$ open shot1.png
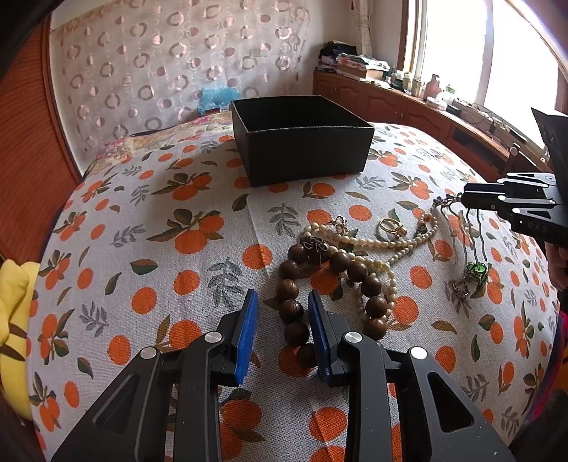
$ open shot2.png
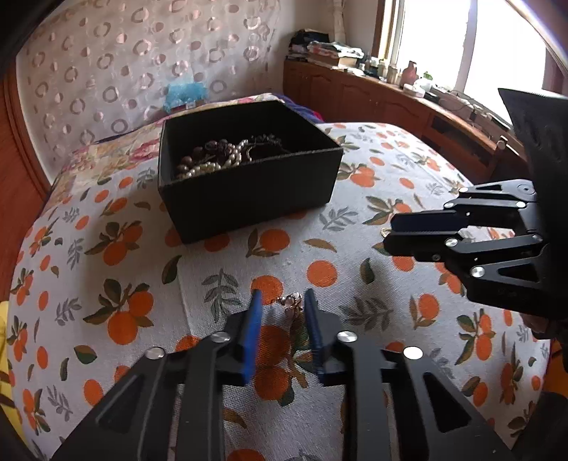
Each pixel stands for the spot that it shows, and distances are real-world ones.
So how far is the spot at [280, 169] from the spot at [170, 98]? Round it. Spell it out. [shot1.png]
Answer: One hundred ninety-four centimetres.
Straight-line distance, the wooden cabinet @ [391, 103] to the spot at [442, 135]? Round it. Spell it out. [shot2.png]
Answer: Thirty-eight centimetres.
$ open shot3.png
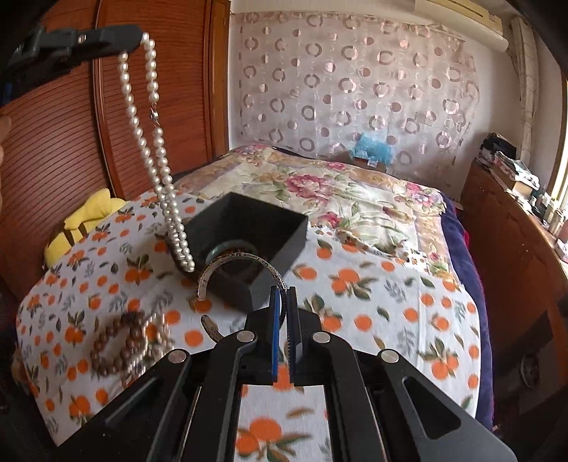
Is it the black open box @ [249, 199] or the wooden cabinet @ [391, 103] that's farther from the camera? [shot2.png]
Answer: The wooden cabinet.
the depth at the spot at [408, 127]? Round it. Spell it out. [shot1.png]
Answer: Thirty-seven centimetres.
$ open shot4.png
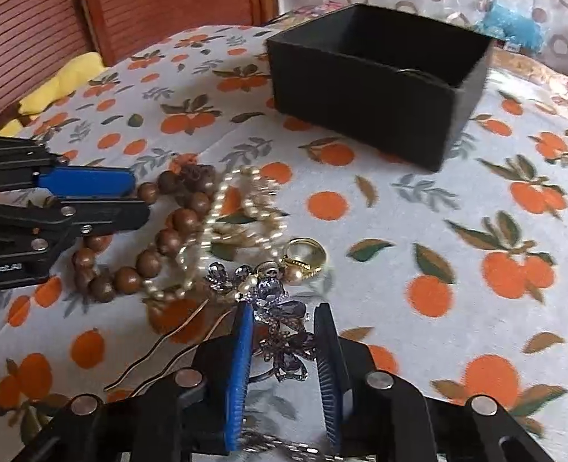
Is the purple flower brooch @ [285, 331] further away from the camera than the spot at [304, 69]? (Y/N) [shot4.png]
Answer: N.
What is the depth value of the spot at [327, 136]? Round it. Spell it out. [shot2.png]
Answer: Fifteen centimetres.
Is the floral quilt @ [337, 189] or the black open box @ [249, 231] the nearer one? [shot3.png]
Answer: The black open box.
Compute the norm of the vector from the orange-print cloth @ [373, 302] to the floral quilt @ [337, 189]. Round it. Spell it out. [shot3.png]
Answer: Ninety-three centimetres.
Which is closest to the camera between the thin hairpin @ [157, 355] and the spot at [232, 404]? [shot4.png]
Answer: The spot at [232, 404].
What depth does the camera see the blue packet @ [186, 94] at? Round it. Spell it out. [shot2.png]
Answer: One hundred thirty-eight centimetres.
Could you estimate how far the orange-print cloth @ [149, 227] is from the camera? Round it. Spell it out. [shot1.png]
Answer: Seventeen centimetres.
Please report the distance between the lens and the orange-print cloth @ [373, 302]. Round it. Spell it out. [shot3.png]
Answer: Twenty-four centimetres.
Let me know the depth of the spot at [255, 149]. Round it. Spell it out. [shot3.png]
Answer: One hundred thirty-eight centimetres.
